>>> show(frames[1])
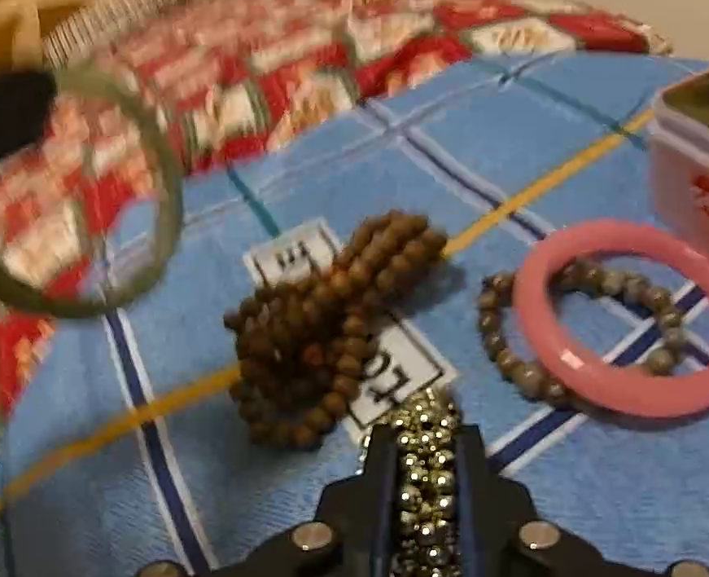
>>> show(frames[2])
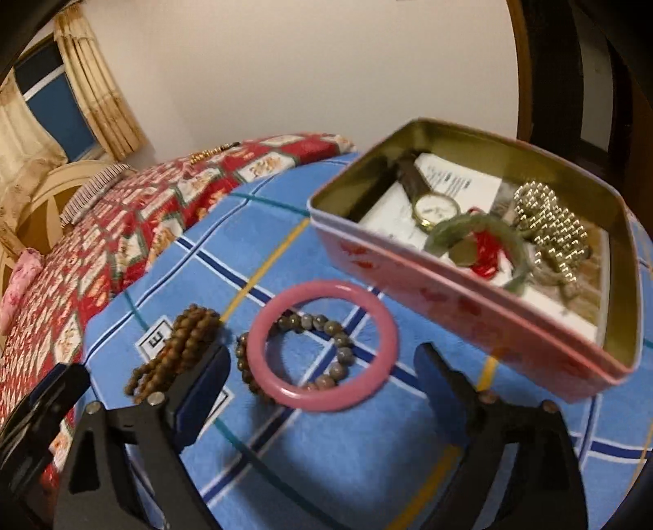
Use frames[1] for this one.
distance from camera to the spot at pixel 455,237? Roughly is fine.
18 centimeters
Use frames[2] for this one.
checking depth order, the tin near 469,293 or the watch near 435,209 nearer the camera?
the tin
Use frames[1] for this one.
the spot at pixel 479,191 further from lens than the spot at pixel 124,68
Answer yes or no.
no
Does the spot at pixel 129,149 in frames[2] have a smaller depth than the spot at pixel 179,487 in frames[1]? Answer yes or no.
no
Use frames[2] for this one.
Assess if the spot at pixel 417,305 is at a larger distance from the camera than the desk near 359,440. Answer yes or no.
yes
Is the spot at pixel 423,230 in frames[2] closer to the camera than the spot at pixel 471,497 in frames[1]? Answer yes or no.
no
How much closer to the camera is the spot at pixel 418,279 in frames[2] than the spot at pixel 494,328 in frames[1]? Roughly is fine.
4 centimeters
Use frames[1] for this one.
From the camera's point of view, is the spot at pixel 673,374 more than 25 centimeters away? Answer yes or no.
no
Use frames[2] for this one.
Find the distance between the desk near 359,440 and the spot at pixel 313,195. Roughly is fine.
13 centimeters
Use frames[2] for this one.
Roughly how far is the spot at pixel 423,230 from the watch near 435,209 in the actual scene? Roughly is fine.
2 centimeters
